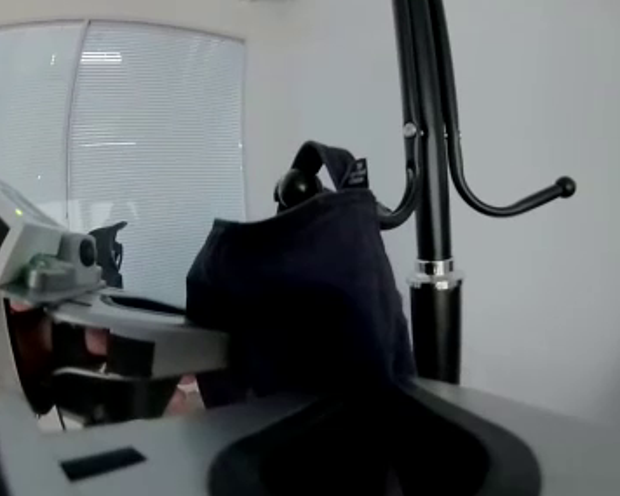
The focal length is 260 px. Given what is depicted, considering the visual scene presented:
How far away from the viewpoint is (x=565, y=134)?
455 millimetres

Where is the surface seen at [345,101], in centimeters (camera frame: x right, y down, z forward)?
(15.4, -74.2, 122.2)

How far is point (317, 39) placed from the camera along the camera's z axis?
1.371m

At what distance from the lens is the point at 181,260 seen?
5.482 feet

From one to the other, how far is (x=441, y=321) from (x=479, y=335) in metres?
0.761

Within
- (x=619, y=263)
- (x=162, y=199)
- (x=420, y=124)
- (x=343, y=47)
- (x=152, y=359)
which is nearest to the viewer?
(x=152, y=359)

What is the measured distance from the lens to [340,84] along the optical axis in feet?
4.066

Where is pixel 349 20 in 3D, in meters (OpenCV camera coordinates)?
(0.144, -1.228, 1.143)

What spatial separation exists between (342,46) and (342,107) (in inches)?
14.28

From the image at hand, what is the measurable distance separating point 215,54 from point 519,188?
2024mm

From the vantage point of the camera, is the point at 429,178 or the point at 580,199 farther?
the point at 580,199

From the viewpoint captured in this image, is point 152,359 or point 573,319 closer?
point 152,359

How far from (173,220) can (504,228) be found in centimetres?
174.5

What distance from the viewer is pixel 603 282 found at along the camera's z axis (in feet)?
1.355

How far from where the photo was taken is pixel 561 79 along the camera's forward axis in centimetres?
42.6

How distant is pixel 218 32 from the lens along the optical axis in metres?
1.592

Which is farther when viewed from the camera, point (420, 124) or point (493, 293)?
point (493, 293)

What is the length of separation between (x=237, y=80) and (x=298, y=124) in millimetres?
606

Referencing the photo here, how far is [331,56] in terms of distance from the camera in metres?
1.282

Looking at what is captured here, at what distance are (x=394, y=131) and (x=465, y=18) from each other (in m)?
0.514

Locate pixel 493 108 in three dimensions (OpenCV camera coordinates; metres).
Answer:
(0.543, -0.440, 0.617)

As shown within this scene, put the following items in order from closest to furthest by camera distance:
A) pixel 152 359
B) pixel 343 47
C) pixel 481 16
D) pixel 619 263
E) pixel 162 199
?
pixel 152 359 < pixel 619 263 < pixel 481 16 < pixel 343 47 < pixel 162 199

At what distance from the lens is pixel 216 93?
5.434 feet
